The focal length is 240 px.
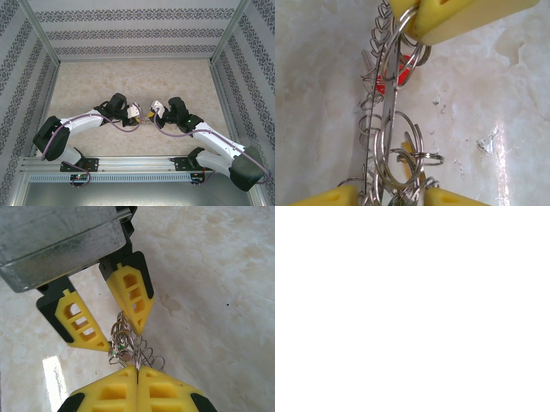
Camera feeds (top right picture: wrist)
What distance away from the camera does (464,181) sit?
0.19m

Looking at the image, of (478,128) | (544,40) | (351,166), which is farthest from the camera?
(544,40)

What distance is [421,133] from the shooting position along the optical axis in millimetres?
208

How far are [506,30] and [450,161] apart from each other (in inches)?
6.22

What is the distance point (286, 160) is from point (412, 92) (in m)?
0.12

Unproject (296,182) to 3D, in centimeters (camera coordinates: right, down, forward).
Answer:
(-9.2, 6.4, 18.3)

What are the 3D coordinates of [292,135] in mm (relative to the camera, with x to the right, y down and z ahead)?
(-104, 29, 200)

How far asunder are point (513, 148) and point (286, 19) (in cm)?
26.4

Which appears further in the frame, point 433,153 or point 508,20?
point 508,20

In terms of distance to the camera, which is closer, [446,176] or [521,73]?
[446,176]

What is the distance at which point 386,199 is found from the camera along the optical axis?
181mm

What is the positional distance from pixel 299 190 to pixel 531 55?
248 mm

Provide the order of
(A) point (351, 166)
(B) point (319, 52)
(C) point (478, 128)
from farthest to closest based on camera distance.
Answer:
(B) point (319, 52)
(C) point (478, 128)
(A) point (351, 166)

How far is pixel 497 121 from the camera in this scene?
21.9 centimetres

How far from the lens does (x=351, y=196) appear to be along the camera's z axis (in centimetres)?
7.8

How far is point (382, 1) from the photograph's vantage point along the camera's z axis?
0.911 ft

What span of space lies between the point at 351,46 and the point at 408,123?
0.343ft

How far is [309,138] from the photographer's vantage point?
200 millimetres

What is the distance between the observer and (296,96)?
217mm

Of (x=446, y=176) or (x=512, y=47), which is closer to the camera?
(x=446, y=176)

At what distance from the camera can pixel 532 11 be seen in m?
0.28

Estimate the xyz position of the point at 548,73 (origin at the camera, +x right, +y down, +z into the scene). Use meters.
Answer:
(0.130, -0.028, 0.245)

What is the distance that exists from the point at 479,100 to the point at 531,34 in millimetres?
103
